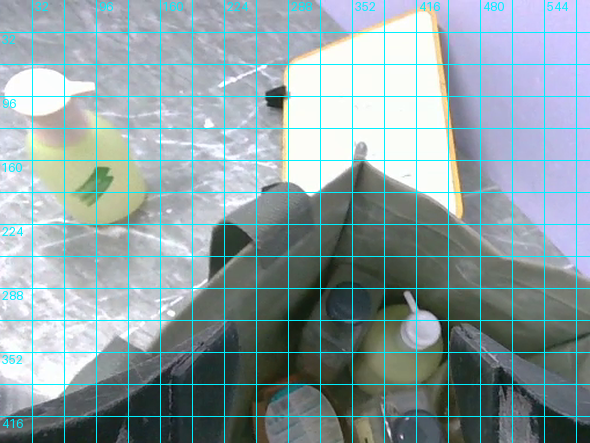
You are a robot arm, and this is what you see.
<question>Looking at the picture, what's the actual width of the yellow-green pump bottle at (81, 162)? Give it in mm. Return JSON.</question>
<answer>{"estimate_mm": 81}</answer>
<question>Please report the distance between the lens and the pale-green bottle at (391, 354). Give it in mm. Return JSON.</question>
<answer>{"estimate_mm": 404}</answer>
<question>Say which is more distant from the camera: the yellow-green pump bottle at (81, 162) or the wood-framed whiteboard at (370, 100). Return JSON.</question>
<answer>{"estimate": "wood-framed whiteboard"}</answer>
